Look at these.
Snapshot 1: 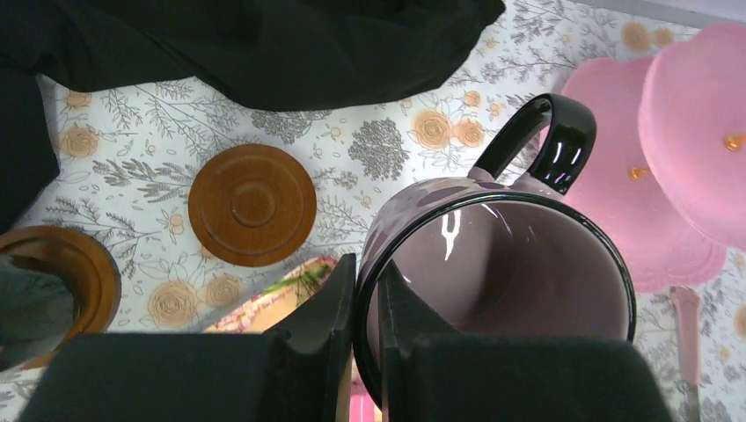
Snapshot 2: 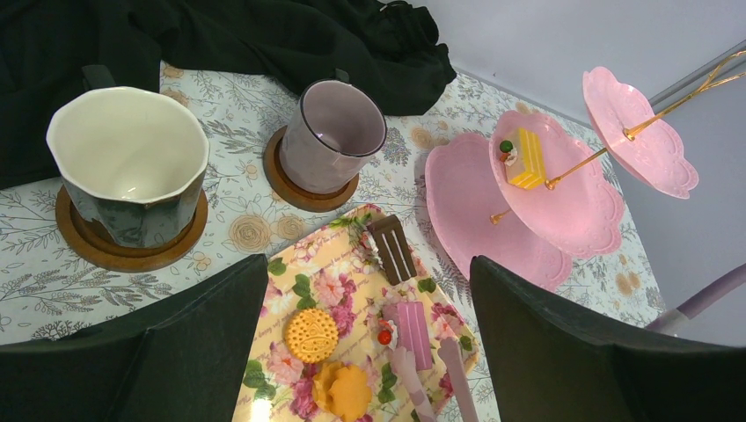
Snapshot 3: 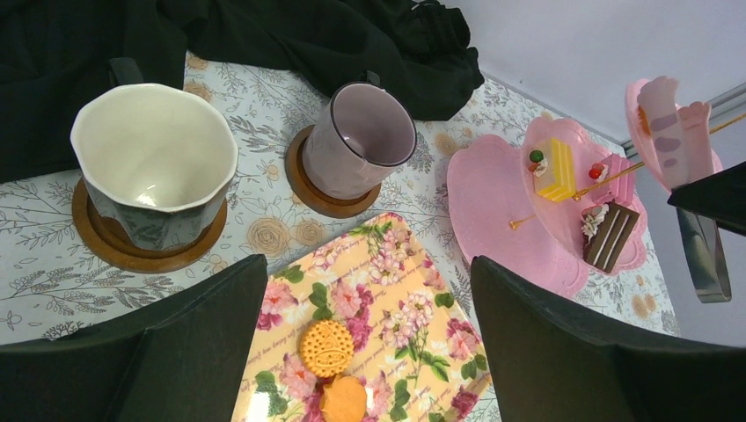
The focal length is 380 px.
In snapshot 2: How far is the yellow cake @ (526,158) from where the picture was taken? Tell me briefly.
Depth: 0.413 metres.

